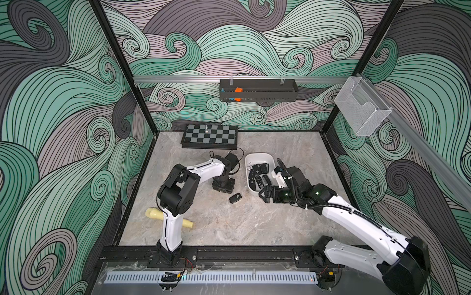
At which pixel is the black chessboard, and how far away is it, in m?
(195, 136), 1.168 m
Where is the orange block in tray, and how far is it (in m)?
(237, 89), 0.880 m
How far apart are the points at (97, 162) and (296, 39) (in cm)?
103.4
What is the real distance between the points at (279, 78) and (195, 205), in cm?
79.8
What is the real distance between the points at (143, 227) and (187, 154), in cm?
45.1
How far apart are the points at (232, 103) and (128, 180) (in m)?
0.741
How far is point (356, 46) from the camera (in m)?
0.859
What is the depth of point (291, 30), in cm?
80.9
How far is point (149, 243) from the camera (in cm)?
78.6
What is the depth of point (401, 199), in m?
0.720
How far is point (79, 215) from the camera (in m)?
0.655
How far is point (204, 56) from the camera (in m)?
0.896
